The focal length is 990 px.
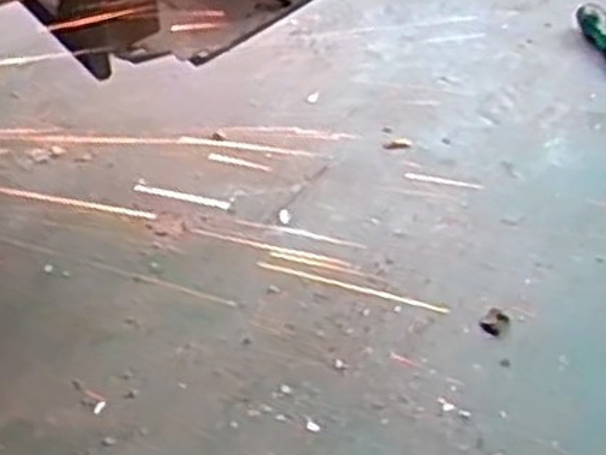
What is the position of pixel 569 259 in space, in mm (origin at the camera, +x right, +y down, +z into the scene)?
(258, 31, 952)

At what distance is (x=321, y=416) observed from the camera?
2.711 feet

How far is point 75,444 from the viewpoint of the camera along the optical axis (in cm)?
82.4

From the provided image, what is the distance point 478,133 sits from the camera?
43.92 inches

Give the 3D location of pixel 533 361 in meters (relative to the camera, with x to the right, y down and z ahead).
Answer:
(0.197, 0.114, 0.845)

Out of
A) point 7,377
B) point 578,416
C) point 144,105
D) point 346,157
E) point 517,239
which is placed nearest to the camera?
point 578,416

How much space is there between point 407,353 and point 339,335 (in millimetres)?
64

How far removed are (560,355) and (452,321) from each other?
0.10 m

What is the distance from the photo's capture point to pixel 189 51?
72.0cm

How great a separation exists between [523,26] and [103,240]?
638 millimetres

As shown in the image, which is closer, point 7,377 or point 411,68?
point 7,377

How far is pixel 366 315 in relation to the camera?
36.19 inches

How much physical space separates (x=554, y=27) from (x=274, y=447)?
2.472 ft

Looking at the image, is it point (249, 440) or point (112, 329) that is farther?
point (112, 329)

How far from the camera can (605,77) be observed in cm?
119.6

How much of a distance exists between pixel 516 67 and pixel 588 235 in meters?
0.33

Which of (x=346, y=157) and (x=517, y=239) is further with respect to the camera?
(x=346, y=157)

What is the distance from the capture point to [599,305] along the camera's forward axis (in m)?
0.90

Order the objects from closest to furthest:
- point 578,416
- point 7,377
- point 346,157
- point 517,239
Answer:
1. point 578,416
2. point 7,377
3. point 517,239
4. point 346,157

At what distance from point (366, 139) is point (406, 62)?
18.2 cm

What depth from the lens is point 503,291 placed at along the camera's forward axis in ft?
3.02

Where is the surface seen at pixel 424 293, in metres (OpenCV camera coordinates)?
(0.115, 0.062, 0.931)

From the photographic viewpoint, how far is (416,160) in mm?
1088
